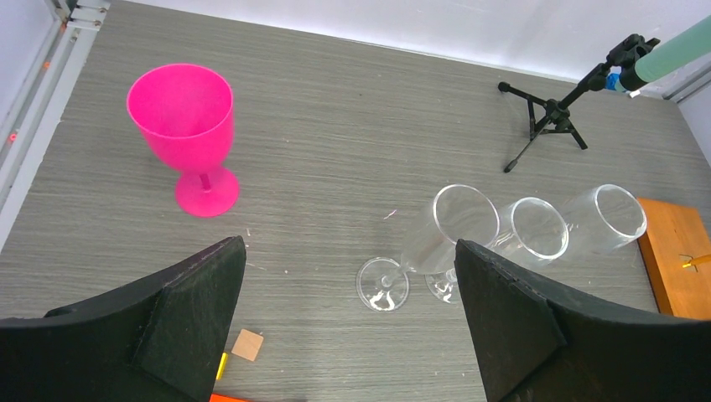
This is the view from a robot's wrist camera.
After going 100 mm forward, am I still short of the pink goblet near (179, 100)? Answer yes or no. yes
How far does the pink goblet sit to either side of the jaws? left 166 mm
